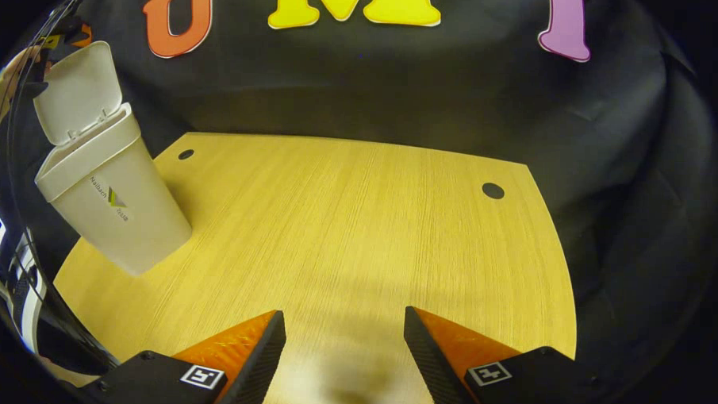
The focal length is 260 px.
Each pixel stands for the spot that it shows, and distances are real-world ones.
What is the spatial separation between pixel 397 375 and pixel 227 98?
77.3cm

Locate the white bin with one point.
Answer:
(110, 198)

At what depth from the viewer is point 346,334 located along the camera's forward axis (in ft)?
0.978

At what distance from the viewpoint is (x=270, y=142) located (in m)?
0.654

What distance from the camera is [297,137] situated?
0.664 meters

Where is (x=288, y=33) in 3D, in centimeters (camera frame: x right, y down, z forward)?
(-14.7, -41.5, 42.1)

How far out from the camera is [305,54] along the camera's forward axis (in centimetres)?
46.0

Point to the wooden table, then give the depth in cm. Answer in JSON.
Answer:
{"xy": [352, 225], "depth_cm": 44.4}

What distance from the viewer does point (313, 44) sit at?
0.438 meters

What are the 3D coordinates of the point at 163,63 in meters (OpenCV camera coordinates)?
(-0.581, -0.479, 0.475)

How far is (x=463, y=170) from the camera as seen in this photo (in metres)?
0.567

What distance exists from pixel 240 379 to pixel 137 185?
1.201 feet

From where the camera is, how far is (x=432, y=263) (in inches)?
15.11

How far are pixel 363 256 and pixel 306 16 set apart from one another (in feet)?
1.800

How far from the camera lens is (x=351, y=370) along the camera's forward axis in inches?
10.15

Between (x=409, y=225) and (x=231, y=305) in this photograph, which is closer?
(x=231, y=305)

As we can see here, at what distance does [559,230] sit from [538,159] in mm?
360

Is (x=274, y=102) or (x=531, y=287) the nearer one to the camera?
(x=531, y=287)

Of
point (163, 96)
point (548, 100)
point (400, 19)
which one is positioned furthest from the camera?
point (163, 96)
